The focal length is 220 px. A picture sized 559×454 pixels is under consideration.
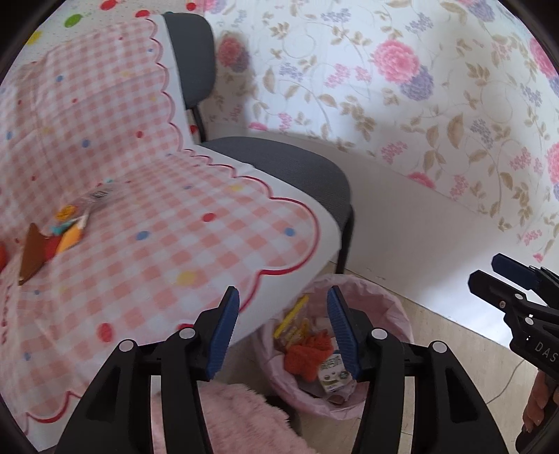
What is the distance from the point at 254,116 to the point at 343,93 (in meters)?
0.29

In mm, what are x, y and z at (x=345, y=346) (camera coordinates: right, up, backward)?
(27, -46, -81)

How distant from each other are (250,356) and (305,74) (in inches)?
29.45

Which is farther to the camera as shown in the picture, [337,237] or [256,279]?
[337,237]

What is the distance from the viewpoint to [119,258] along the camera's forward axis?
15.9 centimetres

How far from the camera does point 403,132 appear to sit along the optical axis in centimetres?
39.5

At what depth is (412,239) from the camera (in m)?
0.53

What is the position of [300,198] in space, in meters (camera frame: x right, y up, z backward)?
(0.021, 0.043, -0.233)

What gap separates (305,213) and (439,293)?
25.86 inches

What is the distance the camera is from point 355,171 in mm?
529

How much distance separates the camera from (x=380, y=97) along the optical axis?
375 mm

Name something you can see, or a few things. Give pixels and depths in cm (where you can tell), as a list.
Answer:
- grey chair (297, 175): 27.1 cm
- cloth (307, 353): 34.8 cm
- brown flat scrap (33, 251)
- pink-lined bin (391, 314): 34.8 cm

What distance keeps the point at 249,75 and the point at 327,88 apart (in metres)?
0.25

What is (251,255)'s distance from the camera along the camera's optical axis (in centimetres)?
17.8

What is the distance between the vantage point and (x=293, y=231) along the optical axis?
0.662 feet

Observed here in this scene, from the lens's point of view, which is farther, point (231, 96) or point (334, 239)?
point (231, 96)

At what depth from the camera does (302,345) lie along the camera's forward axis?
36.7cm

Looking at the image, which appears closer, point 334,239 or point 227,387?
point 227,387
